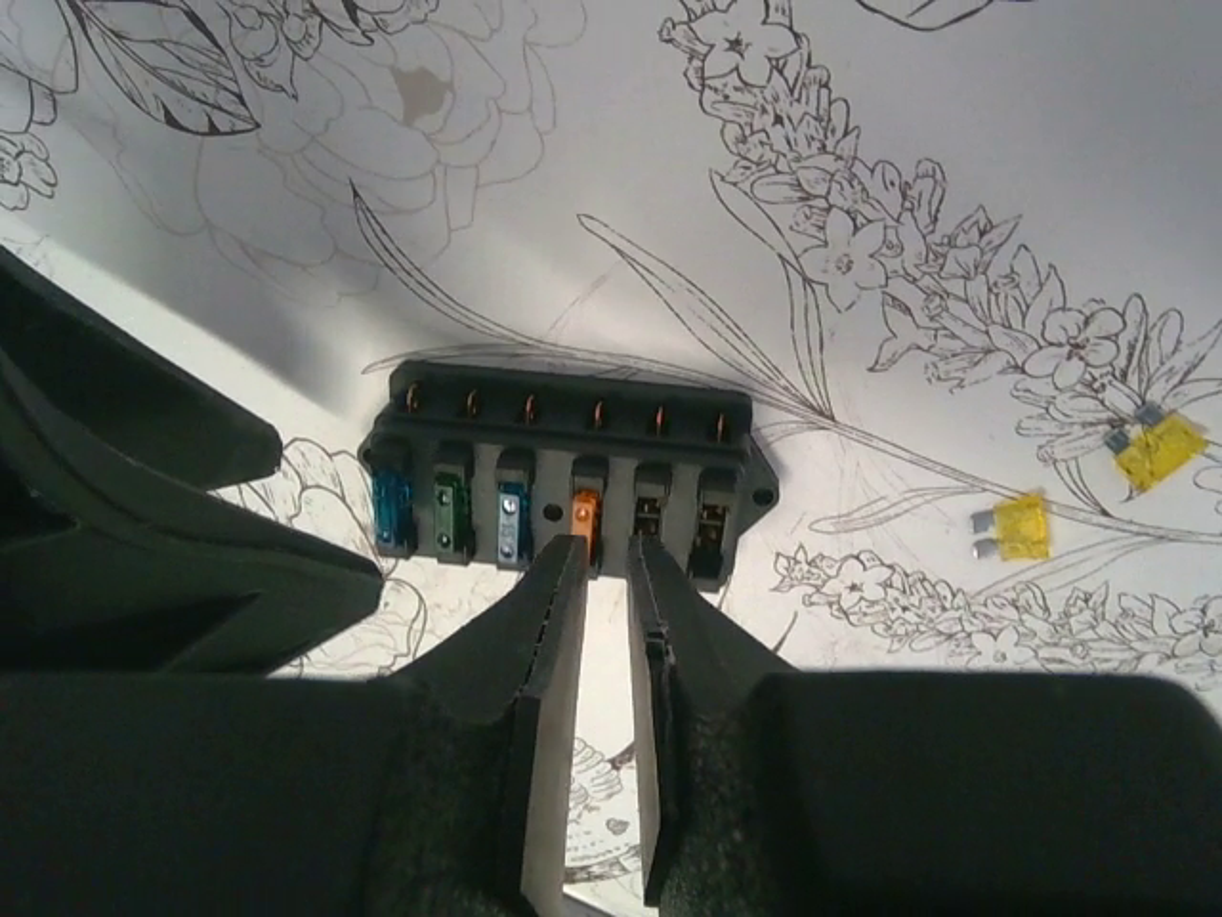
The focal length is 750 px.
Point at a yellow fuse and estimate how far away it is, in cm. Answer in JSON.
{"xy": [1016, 520], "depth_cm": 20.2}
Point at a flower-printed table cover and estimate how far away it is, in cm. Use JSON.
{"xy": [766, 199], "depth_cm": 17.4}
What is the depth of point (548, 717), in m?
0.079
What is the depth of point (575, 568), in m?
0.123
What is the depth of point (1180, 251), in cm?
17.1
